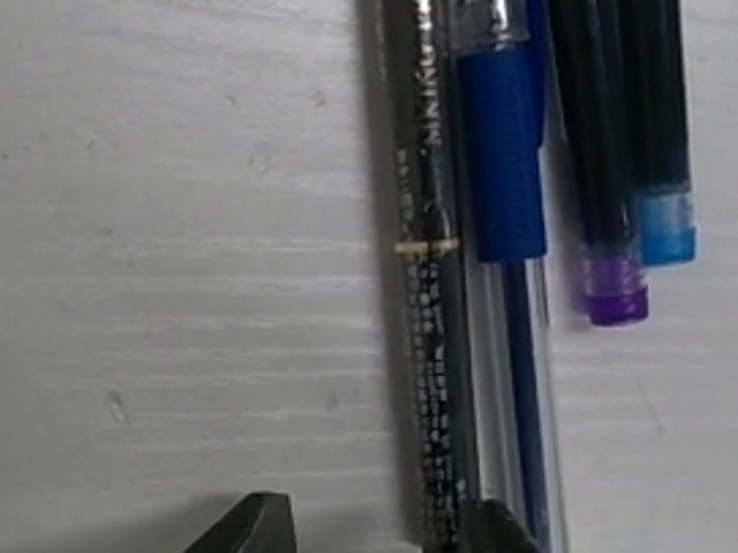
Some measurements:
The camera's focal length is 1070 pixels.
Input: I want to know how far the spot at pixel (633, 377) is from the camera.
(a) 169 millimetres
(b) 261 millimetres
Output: a
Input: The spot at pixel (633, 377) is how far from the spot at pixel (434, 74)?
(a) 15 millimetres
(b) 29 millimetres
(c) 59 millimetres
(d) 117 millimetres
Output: c
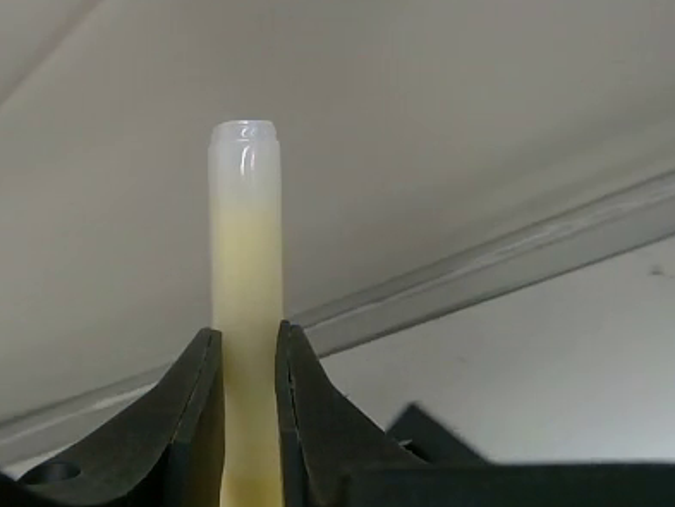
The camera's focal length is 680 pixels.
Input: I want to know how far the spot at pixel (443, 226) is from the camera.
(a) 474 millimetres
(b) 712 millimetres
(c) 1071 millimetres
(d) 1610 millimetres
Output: a
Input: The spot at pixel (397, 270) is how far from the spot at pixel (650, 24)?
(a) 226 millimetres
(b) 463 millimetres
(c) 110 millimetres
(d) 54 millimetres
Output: a
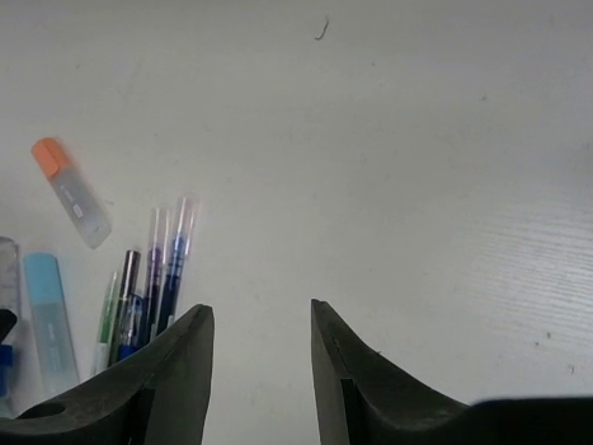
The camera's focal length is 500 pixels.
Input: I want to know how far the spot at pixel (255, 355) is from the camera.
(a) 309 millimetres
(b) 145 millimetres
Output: a
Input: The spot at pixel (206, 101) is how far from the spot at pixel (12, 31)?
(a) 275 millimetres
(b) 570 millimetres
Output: a
